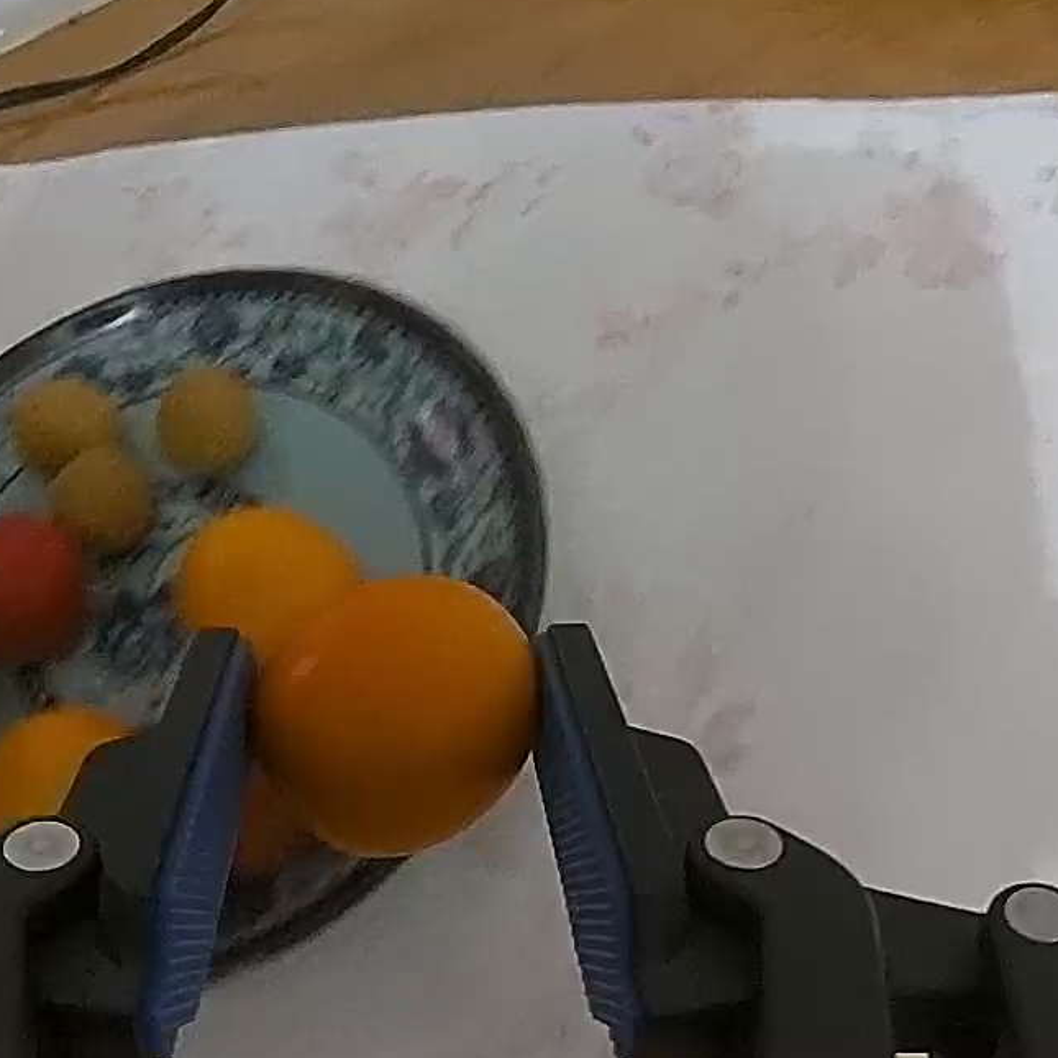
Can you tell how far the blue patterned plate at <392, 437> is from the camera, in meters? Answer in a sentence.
The camera sees the blue patterned plate at <392, 437> at a depth of 0.219m.
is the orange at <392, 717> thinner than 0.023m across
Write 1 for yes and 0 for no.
0
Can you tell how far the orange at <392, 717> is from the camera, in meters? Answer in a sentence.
Along the camera's viewing axis, the orange at <392, 717> is 0.109m out.
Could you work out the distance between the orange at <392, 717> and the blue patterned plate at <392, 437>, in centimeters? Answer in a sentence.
A string stretched from the orange at <392, 717> to the blue patterned plate at <392, 437> would measure 11.3cm.
